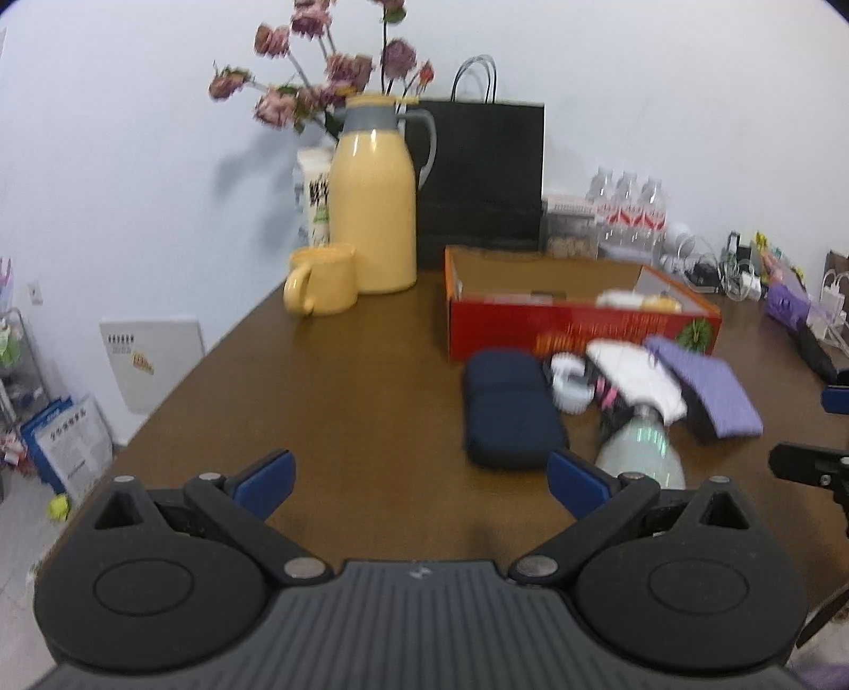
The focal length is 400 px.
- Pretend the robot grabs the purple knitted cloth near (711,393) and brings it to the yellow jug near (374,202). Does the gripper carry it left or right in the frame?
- Left.
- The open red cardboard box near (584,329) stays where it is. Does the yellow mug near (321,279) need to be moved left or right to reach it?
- Right.
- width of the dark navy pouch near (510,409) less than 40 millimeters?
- No.
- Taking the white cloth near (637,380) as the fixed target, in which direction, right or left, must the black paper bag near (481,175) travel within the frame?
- Right.
